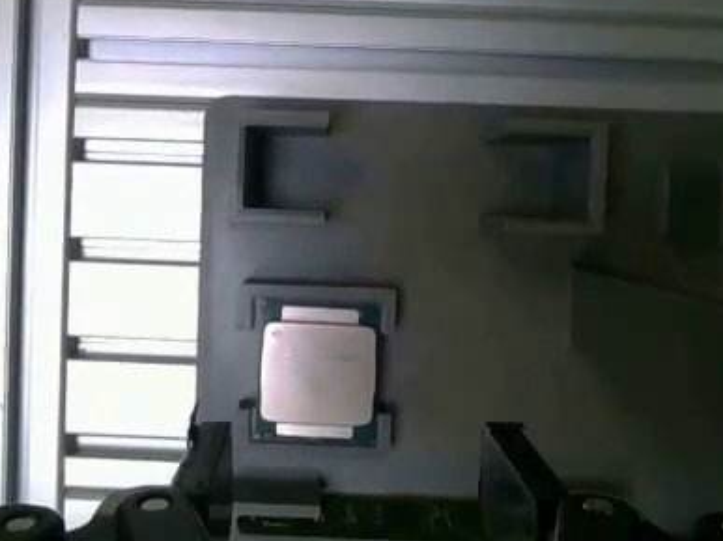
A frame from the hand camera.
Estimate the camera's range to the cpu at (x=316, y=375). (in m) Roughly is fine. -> ~0.28 metres.
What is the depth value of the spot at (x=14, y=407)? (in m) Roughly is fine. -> ~0.29 metres.
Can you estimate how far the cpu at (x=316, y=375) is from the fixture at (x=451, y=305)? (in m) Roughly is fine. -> ~0.06 metres.
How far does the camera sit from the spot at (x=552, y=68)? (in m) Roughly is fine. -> ~0.29 metres.
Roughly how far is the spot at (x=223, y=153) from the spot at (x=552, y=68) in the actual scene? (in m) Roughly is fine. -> ~0.13 metres.
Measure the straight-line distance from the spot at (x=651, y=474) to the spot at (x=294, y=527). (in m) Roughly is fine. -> ~0.14 metres.
